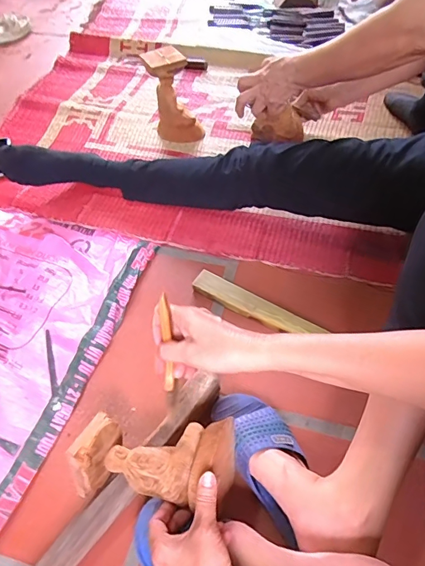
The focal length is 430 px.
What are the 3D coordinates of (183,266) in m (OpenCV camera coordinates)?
(-0.051, -0.029, 0.776)

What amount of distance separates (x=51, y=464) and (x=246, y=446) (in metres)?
0.266

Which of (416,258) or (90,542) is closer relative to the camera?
(416,258)

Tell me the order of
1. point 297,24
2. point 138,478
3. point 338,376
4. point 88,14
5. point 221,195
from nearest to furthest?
point 338,376 → point 138,478 → point 221,195 → point 297,24 → point 88,14

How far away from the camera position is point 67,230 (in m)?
0.837

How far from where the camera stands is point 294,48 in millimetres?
1183

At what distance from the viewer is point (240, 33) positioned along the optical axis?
1257 millimetres

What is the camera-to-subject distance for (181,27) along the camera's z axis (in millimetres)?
1348

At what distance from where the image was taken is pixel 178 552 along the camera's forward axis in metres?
0.406

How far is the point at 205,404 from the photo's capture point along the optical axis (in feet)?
1.941

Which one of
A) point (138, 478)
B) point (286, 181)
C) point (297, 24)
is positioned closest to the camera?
point (138, 478)

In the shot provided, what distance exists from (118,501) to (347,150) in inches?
23.48

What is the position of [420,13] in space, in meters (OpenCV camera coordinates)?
(0.250, -0.325, 0.523)

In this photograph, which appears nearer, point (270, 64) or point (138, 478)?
point (138, 478)

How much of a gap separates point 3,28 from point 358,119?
112.4 cm

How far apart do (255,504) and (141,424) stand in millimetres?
187

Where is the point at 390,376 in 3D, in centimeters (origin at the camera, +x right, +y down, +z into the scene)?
(15.8, 8.3, 38.5)

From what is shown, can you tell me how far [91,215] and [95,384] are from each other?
1.156 ft

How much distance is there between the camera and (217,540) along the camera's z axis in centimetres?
40.2

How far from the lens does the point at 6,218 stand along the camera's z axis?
2.825ft

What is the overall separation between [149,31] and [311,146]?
92.9 centimetres

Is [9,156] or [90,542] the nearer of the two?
[90,542]

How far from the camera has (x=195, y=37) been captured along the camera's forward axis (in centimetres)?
129.5
